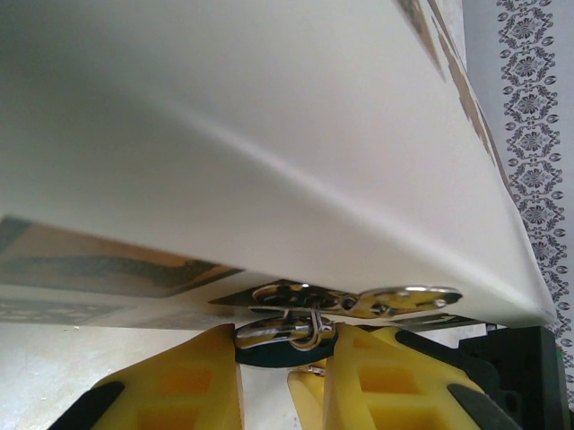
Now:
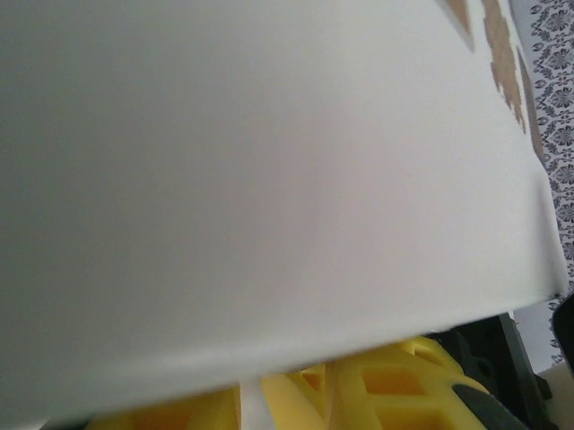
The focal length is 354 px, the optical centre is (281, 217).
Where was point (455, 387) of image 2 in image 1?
on the gripper
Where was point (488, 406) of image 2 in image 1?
on the gripper
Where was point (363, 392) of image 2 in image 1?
on the gripper
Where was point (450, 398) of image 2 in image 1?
on the gripper
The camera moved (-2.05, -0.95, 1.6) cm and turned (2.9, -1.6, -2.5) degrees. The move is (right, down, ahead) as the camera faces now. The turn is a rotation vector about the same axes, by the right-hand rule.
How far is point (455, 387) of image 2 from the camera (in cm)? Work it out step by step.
Same point in image 1: it moves with the camera, so can't triangulate
Estimated depth ≈ 6.2 cm
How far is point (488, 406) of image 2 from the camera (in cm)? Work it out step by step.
Same point in image 1: it moves with the camera, so can't triangulate
Estimated depth ≈ 5.7 cm
